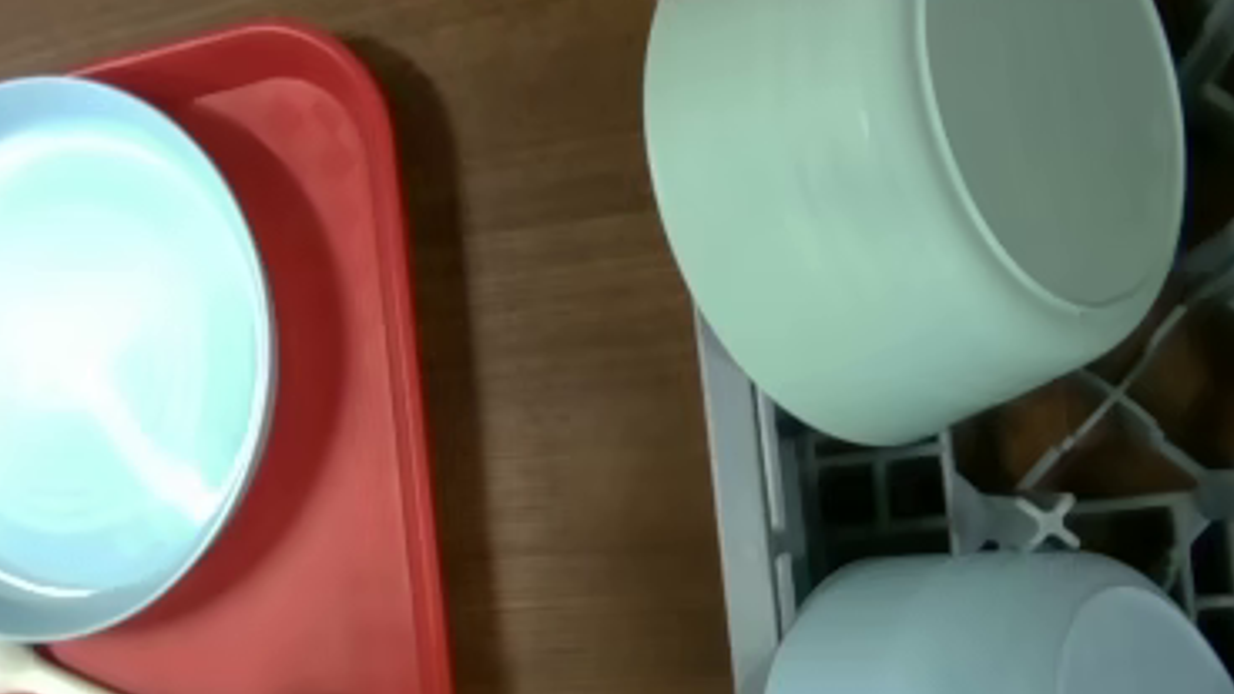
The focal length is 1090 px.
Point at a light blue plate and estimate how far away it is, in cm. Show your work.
Pixel: (45, 310)
Endpoints: (43, 78), (43, 638)
Apparent size = 638 - 78 = 560 px
Actual size ≈ 18.4 cm
Depth = focal length × actual size / apparent size = 1090 × 18.4 / 560 = 35.8 cm
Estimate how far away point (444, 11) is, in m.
0.335
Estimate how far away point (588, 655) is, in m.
0.323
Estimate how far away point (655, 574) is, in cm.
31.8
